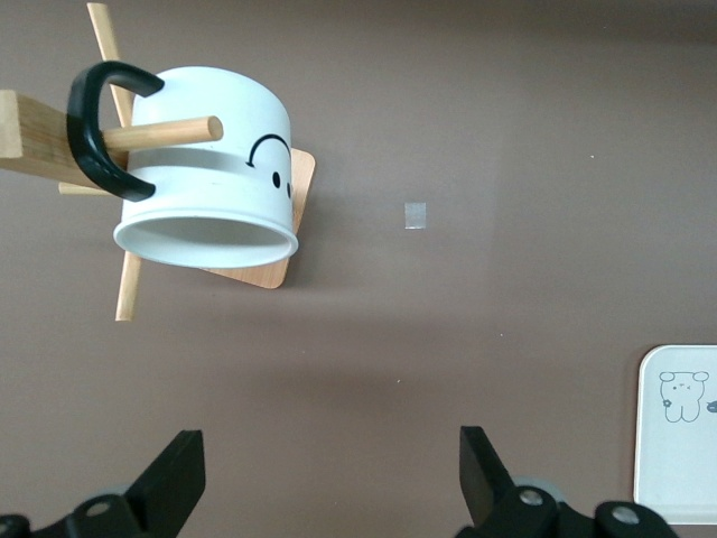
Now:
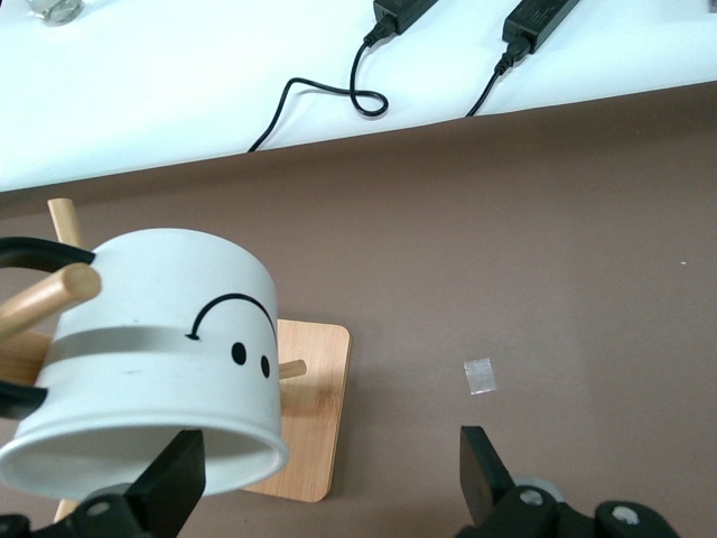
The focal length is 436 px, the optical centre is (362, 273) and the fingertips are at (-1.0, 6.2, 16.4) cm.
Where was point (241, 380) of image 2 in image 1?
[278, 198]
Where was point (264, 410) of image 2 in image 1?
[288, 220]
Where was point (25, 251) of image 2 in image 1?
[123, 74]
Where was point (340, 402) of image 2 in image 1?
[299, 217]
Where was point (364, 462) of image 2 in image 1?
[313, 265]
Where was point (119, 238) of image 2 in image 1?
[180, 69]
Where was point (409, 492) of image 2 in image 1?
[344, 291]
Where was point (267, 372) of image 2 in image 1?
[289, 194]
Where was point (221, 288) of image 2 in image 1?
[264, 128]
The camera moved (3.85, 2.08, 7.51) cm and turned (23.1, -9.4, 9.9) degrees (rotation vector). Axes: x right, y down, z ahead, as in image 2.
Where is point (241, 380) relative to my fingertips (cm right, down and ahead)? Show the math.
Same point in image 1: (278, 198)
Lens distortion: small
Without the rotation = (278, 198) rotated by (-23.1, 9.4, -9.9) degrees = (354, 385)
Disparity in x = 354 - 241 = 113 px
Pixels from centre = 354 - 362 = -8 px
Depth = (focal length * move right - pixels from centre * move ahead) / disparity = (436 * 3.85 - (-8) * 7.51) / 113 = (1678.6 - (-60.08)) / 113 = 1738.68 / 113 = 15.4 cm
Right of the camera = (x - centre x) * depth / focal length = (241 - 362) * 15.4 / 436 = -4.3 cm
Down from the camera = (y - centre y) * depth / focal length = (380 - 273) * 15.4 / 436 = 3.8 cm
Offset = (right, down, depth) - fingertips = (-4.3, 3.8, 15.4) - (-1.0, 6.2, 16.4) = (-3.3, -2.4, -1.0) cm
Between the fingers? no
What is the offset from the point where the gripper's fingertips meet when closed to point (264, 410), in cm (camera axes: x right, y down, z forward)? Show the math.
Same point in image 1: (288, 220)
Lens distortion: small
Without the rotation = (288, 220) rotated by (-23.1, 9.4, -9.9) degrees = (367, 406)
Disparity in x = 367 - 264 = 103 px
Pixels from centre = 367 - 362 = 5 px
Depth = (focal length * move right - pixels from centre * move ahead) / disparity = (436 * 3.85 - 5 * 7.51) / 103 = (1678.6 - 37.55) / 103 = 1641.05 / 103 = 15.9 cm
Right of the camera = (x - centre x) * depth / focal length = (264 - 362) * 15.9 / 436 = -3.6 cm
Down from the camera = (y - centre y) * depth / focal length = (410 - 273) * 15.9 / 436 = 5.0 cm
Offset = (right, down, depth) - fingertips = (-3.6, 5.0, 15.9) - (-1.0, 6.2, 16.4) = (-2.6, -1.2, -0.5) cm
Between the fingers? maybe
